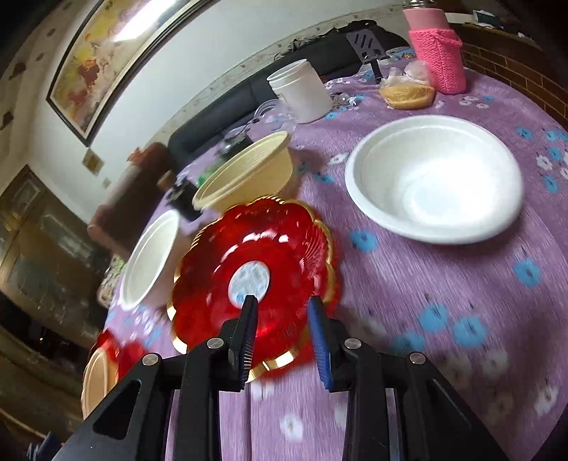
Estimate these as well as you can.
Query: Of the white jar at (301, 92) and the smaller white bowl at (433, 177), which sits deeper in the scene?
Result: the white jar
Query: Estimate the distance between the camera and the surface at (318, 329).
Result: 0.090 metres
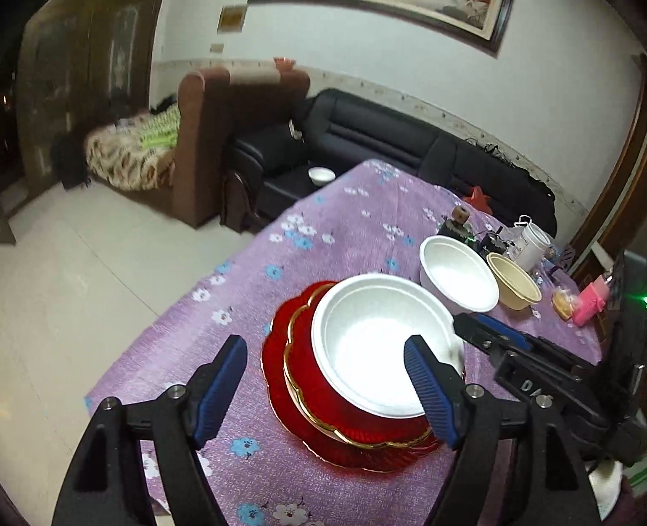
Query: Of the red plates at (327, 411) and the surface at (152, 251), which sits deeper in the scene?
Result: the surface at (152, 251)
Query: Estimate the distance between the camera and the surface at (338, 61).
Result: 1.422 metres
